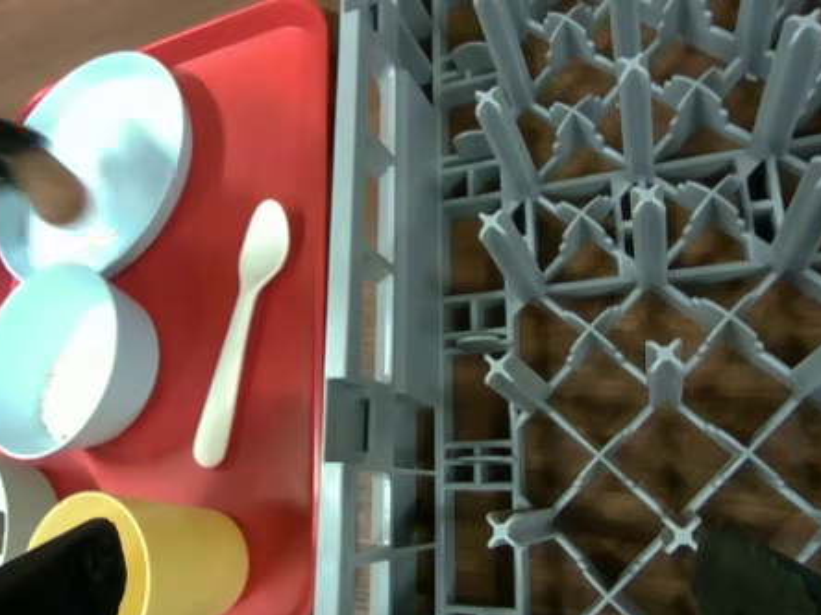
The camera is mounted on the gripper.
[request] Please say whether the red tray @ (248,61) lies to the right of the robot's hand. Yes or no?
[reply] no
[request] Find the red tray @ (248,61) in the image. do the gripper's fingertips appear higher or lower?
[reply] lower
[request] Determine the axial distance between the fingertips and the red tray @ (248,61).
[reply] around 38.4 centimetres
